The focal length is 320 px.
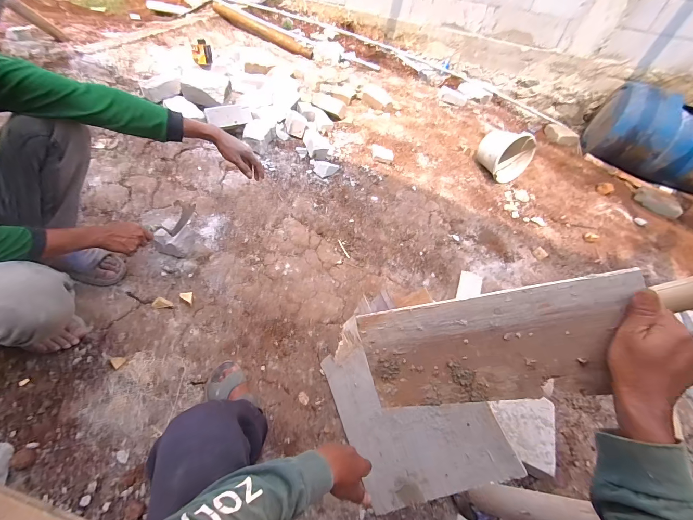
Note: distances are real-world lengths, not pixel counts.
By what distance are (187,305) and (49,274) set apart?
0.410 metres

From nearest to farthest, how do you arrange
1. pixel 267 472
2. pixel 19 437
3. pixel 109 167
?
pixel 267 472, pixel 19 437, pixel 109 167

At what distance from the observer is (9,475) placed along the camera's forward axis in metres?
0.686

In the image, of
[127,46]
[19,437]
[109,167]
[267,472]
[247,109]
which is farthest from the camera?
[127,46]

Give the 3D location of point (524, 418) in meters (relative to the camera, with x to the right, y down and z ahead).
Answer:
(0.498, 0.444, 0.892)

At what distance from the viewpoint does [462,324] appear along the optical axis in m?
0.405

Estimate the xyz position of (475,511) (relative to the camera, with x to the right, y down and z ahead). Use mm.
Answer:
(305, 596, 755)

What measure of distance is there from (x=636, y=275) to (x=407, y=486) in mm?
640

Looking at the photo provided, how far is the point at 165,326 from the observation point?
935 millimetres

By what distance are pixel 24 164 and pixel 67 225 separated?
18.4cm

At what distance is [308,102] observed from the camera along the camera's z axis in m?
1.816

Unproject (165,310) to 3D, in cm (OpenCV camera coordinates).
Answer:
(-55.0, 15.2, 96.6)

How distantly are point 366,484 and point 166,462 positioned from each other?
604 millimetres

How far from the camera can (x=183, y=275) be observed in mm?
1065

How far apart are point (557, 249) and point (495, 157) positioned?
58.8 centimetres

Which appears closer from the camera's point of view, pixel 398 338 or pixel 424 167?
pixel 398 338

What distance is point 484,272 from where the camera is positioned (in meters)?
1.303

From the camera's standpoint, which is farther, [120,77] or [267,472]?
[120,77]

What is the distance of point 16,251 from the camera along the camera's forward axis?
2.230ft

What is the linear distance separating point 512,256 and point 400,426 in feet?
3.438

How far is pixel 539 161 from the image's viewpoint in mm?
2113

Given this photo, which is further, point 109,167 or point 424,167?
point 424,167

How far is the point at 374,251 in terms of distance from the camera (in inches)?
51.54
